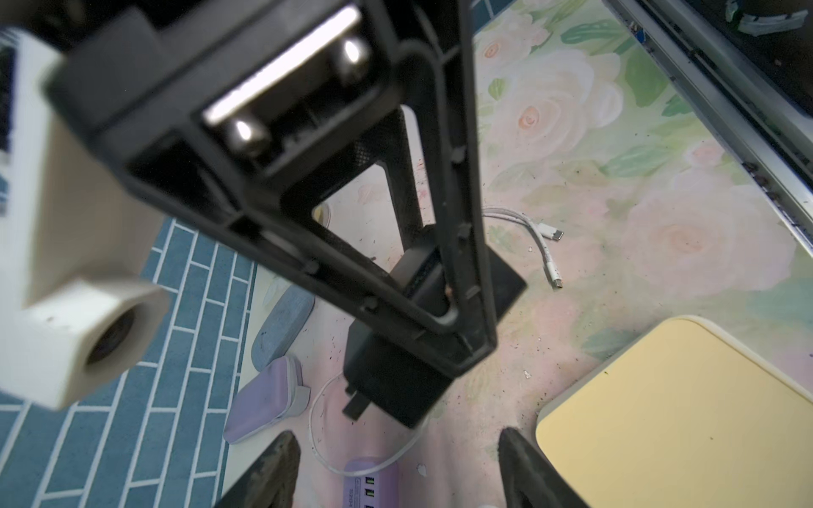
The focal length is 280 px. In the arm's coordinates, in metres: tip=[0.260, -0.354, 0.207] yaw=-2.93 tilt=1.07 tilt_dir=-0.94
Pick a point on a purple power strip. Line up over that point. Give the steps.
Purple power strip: pixel (371, 491)
Where the gripper would land: (540, 426)
Gap right in the picture ≈ -0.162 m
Gap up in the picture ≈ -0.053 m
Picture right, in the arm's axes = (cos(yaw), sin(yaw)) = (cos(-2.93), sin(-2.93)) = (-0.978, -0.210)
Picture up, in the arm's axes = (-sin(yaw), cos(yaw)) = (0.210, -0.978)
Move = gap right × picture right + gap up × picture up = -0.162 × (-0.978, -0.210) + (-0.053) × (0.210, -0.978) = (0.147, 0.086) m
Goal = tip + move = (0.260, -0.354) + (0.147, 0.086) = (0.407, -0.268) m
Length of the move = √(0.147² + 0.086²) = 0.170 m
Lined up before the move (within 0.02 m)? 0.170 ≥ 0.02, so no
